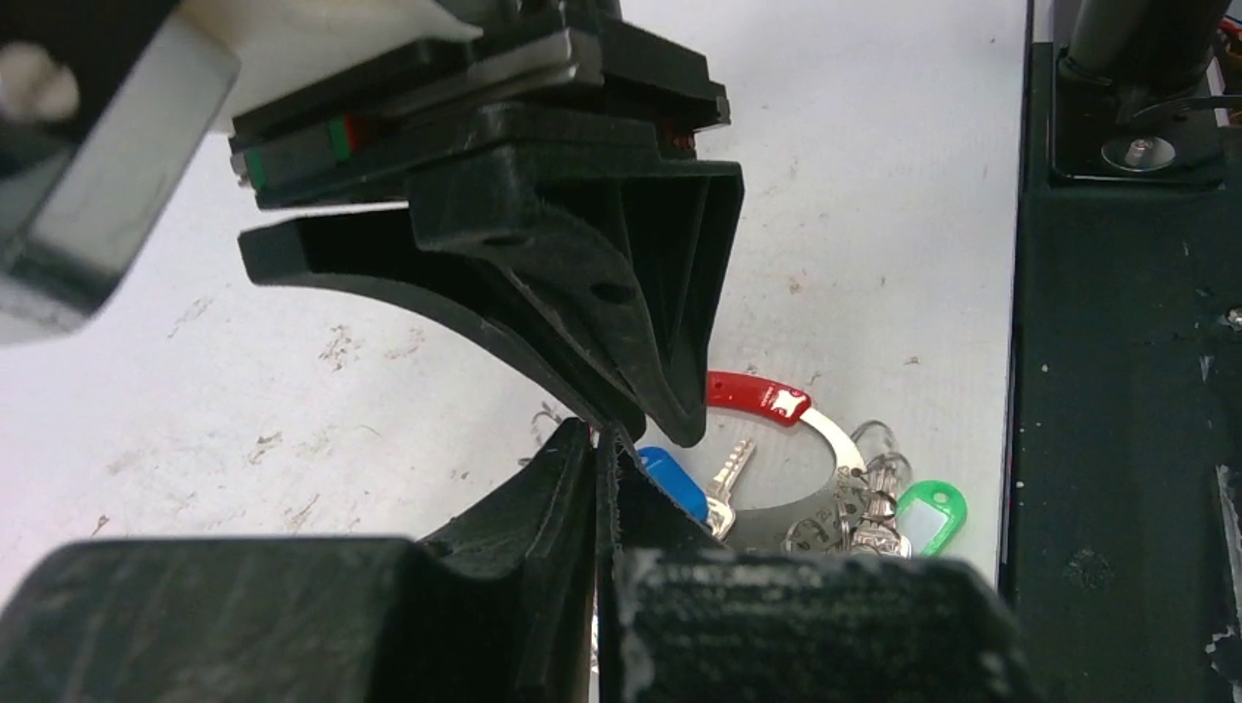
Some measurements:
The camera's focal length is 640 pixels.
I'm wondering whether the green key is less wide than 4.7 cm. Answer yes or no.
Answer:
Yes.
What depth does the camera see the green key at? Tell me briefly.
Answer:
The range from the camera to the green key is 24.1 cm.
